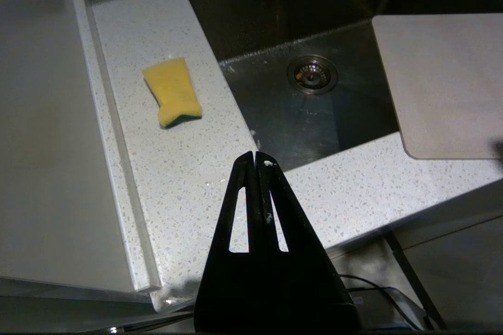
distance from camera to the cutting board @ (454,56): 43.6 centimetres
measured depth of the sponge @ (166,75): 40.2 centimetres
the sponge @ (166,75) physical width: 4.9 centimetres
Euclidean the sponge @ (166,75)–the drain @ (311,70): 43.7 centimetres
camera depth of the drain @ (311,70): 71.8 centimetres
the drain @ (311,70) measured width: 11.8 centimetres
